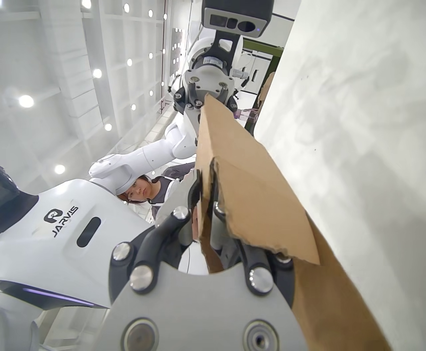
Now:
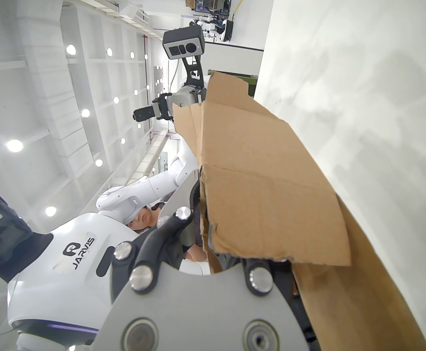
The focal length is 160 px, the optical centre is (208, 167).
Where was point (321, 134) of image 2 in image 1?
[353, 125]
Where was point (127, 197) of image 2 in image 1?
[119, 166]
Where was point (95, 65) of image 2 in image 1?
[110, 21]
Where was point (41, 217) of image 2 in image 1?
[50, 173]
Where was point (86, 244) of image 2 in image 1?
[69, 212]
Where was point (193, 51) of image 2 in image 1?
moved
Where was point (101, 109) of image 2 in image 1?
[113, 71]
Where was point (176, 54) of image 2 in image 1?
moved
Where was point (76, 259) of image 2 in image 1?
[56, 227]
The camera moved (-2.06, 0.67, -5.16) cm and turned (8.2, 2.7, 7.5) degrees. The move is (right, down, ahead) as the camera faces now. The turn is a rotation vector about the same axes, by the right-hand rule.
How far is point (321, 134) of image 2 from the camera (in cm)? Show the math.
In image 1: (353, 125)
Lens distortion: too large to triangulate
Depth ~ 25.5 cm
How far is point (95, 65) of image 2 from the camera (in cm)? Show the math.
In image 1: (110, 21)
Lens distortion: too large to triangulate
Depth ~ 435.6 cm
